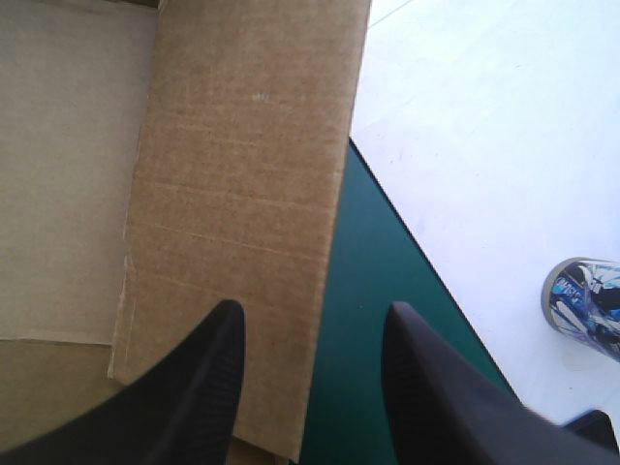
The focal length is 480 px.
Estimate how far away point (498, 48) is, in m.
0.288
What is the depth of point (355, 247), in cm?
27.9
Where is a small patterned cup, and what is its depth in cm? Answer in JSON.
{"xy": [586, 295], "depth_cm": 27.3}
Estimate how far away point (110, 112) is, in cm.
24.6
